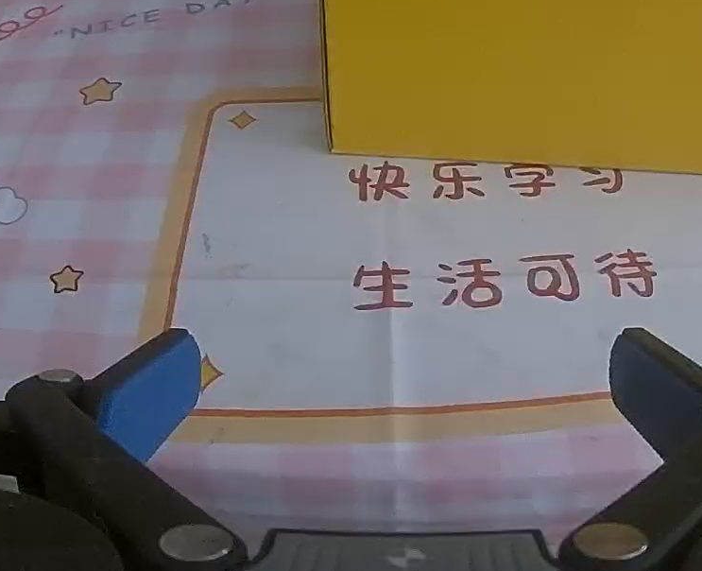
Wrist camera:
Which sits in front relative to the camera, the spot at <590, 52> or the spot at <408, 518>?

The spot at <408, 518>.

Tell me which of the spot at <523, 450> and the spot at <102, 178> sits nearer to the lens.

The spot at <523, 450>.

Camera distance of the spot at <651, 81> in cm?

29.6 centimeters.

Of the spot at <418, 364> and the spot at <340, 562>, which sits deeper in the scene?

The spot at <418, 364>.

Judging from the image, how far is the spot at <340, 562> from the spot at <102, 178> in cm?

32.6 centimeters.

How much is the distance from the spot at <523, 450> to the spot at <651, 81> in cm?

17.7 centimeters.

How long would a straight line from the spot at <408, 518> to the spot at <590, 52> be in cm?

20.9 centimeters.

